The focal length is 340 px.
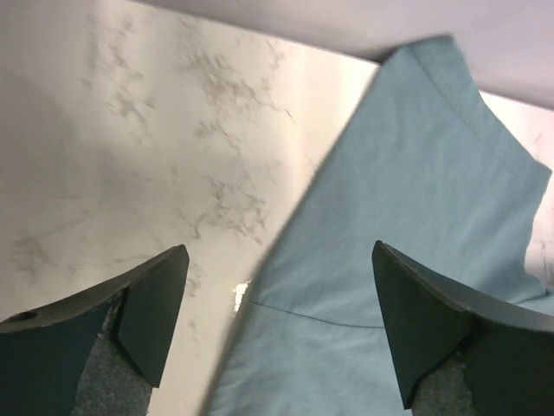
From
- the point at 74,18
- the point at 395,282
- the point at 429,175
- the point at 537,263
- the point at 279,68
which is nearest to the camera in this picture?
the point at 395,282

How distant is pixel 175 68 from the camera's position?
0.538ft

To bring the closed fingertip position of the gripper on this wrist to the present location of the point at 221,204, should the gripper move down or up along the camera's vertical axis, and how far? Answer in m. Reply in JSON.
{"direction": "up", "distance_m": 0.021}

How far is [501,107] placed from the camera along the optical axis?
0.26 meters

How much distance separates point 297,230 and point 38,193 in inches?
5.01

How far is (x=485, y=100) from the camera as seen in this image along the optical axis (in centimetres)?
25.5

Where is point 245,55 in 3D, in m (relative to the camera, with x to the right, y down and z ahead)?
(-0.019, -0.081, 0.177)

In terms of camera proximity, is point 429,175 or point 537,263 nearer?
point 429,175

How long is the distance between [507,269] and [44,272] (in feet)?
1.06

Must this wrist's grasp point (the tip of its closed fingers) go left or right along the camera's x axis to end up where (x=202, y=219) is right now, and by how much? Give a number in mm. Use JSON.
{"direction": "left", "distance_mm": 39}

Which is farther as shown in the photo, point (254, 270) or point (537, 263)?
point (537, 263)

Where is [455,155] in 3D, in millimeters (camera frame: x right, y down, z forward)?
(127, -39, 246)

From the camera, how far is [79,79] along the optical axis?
5.83 inches

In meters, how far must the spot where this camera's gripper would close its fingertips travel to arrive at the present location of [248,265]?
0.04

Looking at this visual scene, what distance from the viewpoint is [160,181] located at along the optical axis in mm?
165

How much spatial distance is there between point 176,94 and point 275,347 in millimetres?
148

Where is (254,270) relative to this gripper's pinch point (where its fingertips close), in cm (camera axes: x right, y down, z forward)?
(-1.4, 1.5, 3.9)

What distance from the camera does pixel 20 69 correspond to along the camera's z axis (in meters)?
0.14

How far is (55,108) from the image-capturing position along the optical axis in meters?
0.15

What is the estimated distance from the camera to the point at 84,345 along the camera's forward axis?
72 millimetres

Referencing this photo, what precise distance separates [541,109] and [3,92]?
36.7 cm

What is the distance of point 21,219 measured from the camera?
14.3cm

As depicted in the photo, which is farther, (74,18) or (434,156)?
(434,156)

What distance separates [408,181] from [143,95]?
0.17 m

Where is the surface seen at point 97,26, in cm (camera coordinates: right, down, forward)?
(-8.2, -8.1, 14.9)

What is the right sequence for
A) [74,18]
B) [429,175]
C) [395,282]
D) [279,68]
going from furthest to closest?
[429,175]
[279,68]
[74,18]
[395,282]

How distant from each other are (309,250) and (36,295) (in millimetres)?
136
